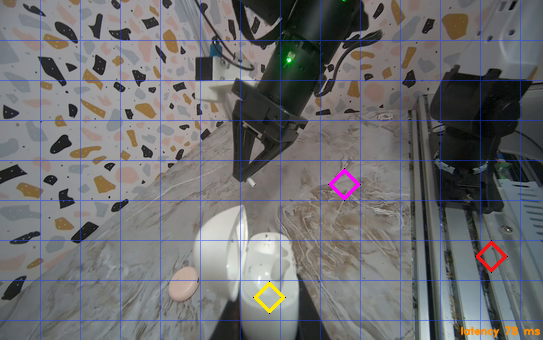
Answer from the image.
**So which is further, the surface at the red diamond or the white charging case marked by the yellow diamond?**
the surface at the red diamond

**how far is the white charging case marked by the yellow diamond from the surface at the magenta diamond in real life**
36.7 cm

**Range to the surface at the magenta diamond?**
39.2 cm

